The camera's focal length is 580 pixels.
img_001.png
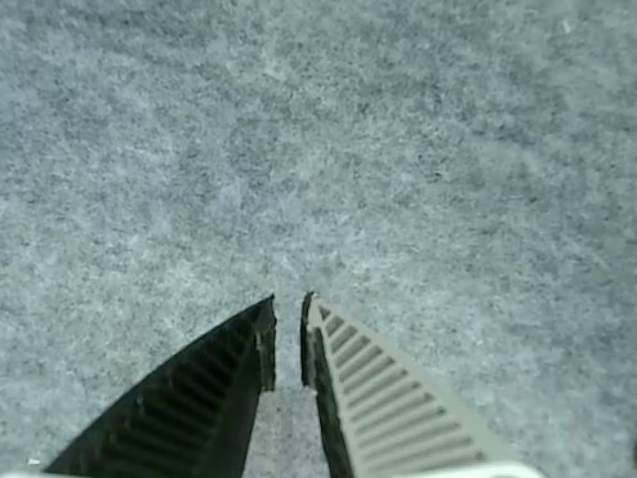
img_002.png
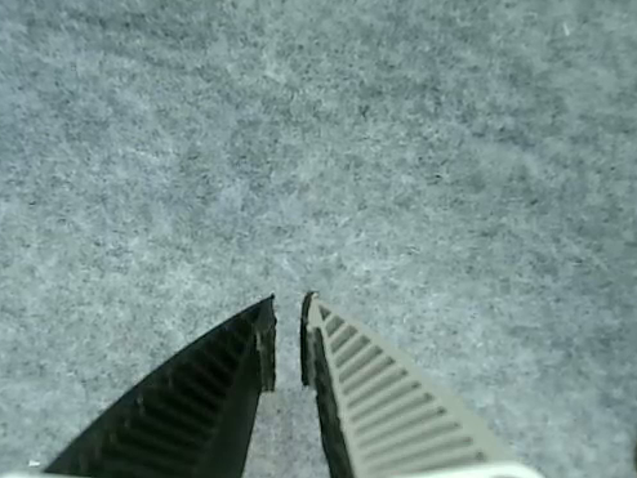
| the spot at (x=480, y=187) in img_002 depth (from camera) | 14.0 centimeters |
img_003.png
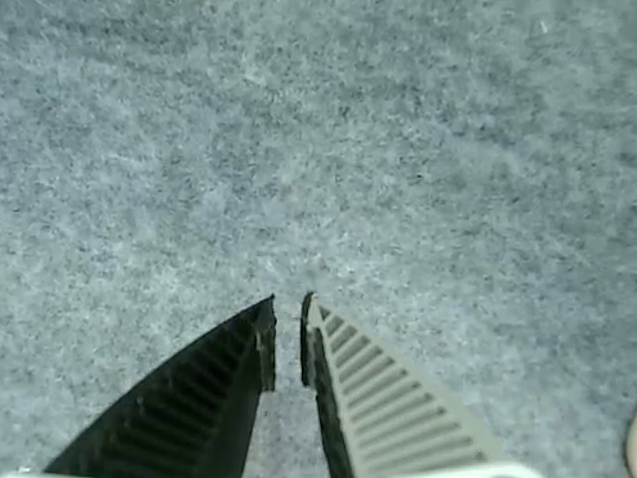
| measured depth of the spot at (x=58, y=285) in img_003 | 14.9 centimeters |
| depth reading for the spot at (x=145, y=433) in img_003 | 8.9 centimeters |
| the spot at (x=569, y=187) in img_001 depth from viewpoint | 13.9 centimeters |
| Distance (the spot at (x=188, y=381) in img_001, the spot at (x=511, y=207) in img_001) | 8.5 centimeters |
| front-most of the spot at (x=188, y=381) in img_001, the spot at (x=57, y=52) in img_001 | The spot at (x=188, y=381) in img_001 |
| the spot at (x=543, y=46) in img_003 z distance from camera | 13.3 centimeters |
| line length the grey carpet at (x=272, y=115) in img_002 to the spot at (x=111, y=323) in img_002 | 6.8 centimeters |
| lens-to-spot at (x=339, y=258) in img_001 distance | 14.4 centimeters |
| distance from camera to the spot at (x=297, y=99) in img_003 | 13.7 centimeters |
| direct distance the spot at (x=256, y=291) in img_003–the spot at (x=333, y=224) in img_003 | 2.6 centimeters |
